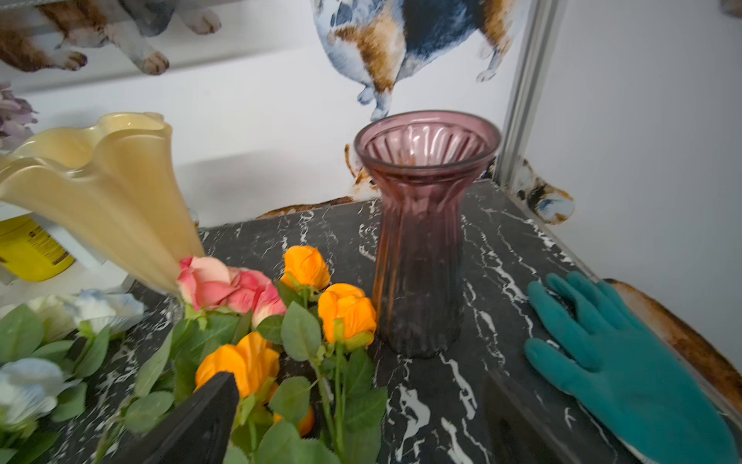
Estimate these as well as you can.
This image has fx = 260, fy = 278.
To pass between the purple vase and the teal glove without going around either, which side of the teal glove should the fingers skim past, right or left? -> left
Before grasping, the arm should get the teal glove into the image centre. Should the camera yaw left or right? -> right
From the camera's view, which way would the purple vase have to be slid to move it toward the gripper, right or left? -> left
